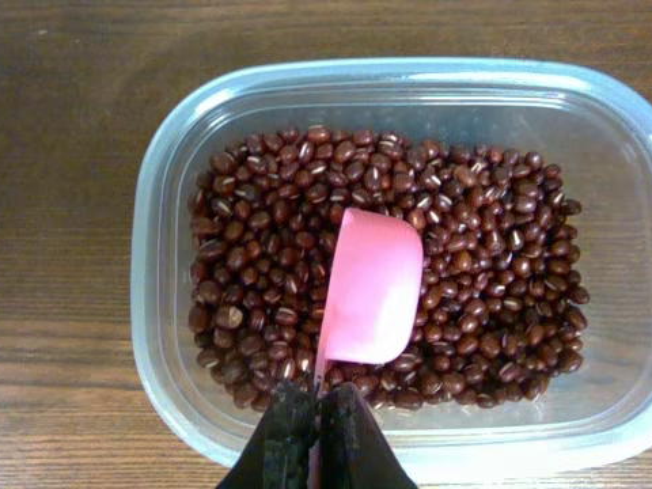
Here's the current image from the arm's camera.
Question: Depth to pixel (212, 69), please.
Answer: Around 21.1 centimeters.

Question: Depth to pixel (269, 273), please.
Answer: Around 14.4 centimeters.

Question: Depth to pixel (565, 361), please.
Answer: Around 15.2 centimeters.

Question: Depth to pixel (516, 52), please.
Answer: Around 21.3 centimeters.

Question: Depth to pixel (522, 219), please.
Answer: Around 16.0 centimeters.

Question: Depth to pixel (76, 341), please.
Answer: Around 19.1 centimeters.

